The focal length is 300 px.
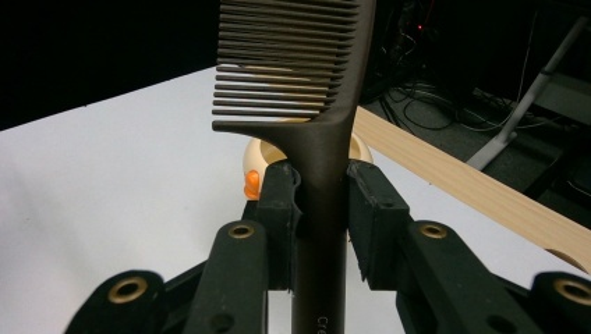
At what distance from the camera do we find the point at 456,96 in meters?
1.537

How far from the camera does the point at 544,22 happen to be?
127.1 cm

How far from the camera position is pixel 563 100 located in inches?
47.29

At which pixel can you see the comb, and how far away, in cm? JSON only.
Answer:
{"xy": [307, 105], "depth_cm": 8.2}

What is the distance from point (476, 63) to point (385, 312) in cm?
148.1

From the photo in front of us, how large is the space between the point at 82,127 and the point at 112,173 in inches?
4.23

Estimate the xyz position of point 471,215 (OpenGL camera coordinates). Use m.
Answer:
(0.186, -0.051, -0.317)

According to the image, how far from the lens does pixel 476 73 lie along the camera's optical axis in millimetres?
1379

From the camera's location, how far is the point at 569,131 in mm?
1493

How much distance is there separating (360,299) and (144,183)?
24.8cm

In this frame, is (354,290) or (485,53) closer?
(354,290)

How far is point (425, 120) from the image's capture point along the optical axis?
1580 mm

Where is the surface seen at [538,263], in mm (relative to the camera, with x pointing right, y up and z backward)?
(226, -90, -279)

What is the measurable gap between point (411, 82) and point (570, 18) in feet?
2.467

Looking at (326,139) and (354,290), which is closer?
(326,139)

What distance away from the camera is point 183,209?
12.00 inches

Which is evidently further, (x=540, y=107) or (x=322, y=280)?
(x=540, y=107)

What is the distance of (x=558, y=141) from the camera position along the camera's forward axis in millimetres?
1506
